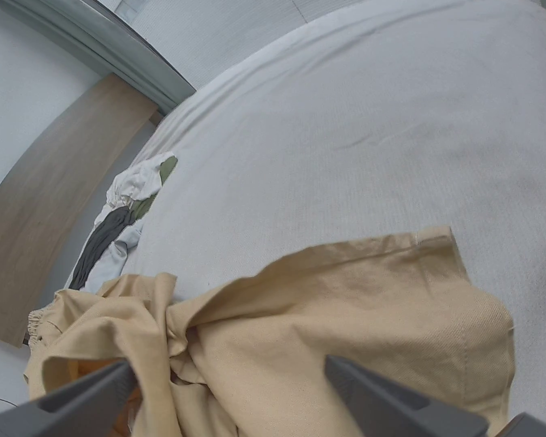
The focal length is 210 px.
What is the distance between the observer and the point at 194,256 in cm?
22.3

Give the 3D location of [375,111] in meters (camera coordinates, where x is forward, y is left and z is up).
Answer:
(0.196, -0.104, 0.107)

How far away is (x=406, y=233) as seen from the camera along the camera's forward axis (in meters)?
0.118

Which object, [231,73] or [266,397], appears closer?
[266,397]

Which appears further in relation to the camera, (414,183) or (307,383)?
(414,183)

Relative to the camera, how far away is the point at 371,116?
0.644 feet

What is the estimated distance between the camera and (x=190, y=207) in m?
0.292

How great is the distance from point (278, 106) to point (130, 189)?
0.422 m

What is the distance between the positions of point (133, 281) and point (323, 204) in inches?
9.68

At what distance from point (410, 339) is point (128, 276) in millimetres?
295

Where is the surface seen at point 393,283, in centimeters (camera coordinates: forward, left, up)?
(10.2, -6.4, -3.2)

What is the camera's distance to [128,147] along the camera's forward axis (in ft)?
3.319

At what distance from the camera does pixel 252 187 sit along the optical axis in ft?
0.767

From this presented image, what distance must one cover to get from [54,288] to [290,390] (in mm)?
1039

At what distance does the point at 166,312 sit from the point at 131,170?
55.5 cm

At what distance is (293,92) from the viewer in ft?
1.049

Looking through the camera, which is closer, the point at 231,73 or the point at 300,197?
the point at 300,197

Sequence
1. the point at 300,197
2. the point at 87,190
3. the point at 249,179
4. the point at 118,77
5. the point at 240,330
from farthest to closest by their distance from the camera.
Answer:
the point at 118,77, the point at 87,190, the point at 249,179, the point at 300,197, the point at 240,330

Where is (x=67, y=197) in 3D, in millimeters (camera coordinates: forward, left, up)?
(658, 887, 134)

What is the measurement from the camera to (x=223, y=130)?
388 millimetres

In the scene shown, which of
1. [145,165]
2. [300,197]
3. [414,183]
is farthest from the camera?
[145,165]

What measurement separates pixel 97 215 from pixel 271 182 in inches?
39.26

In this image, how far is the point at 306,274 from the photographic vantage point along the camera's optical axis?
12.7 centimetres
